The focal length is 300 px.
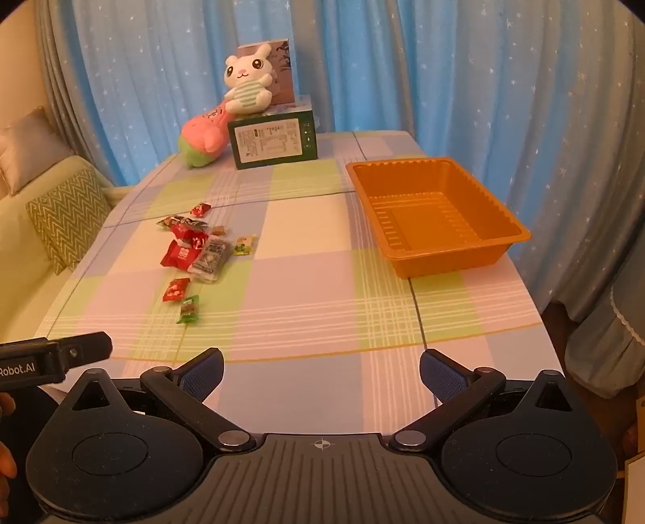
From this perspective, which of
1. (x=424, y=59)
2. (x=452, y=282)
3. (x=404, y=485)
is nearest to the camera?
(x=404, y=485)

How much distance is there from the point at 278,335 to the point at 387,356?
0.126m

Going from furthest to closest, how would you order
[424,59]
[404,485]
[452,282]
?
[424,59] > [452,282] > [404,485]

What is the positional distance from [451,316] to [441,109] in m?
0.803

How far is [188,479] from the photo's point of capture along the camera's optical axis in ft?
0.135

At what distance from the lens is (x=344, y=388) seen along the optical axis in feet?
0.957

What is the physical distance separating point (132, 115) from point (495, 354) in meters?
1.566

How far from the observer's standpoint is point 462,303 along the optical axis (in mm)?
352

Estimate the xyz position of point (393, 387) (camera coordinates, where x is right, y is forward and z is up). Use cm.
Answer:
(7.4, 28.5, -11.0)

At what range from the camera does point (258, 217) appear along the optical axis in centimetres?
53.5

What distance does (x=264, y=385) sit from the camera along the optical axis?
300 mm

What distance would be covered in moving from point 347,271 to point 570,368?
50.01 inches

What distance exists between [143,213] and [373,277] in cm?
54.5

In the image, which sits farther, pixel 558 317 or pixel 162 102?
pixel 558 317

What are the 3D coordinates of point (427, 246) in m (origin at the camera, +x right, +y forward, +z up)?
(0.162, 0.439, 0.049)

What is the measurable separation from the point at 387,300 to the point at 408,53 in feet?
2.668

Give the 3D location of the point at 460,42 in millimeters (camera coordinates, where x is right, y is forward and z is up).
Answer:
(422, 628, 710)

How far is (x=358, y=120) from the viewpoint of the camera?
936 mm

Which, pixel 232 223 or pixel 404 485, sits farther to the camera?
pixel 232 223

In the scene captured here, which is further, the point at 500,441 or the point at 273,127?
the point at 273,127

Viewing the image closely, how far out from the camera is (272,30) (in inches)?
29.06

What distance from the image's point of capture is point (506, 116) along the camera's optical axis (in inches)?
29.03

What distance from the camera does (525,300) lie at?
339 mm
